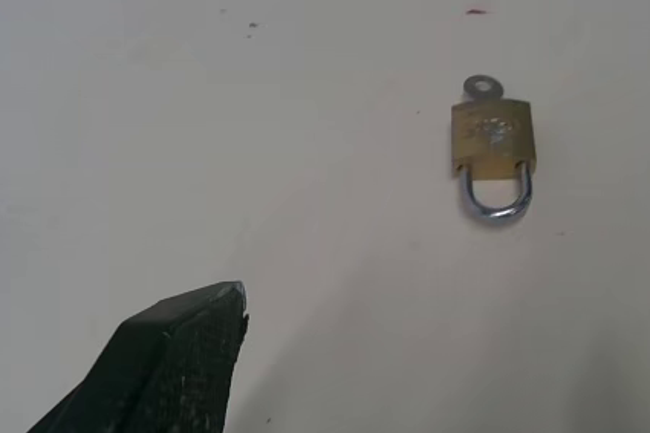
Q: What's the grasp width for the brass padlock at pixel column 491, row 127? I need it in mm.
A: 23 mm
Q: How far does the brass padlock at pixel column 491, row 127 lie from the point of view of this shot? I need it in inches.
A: 6.7 in
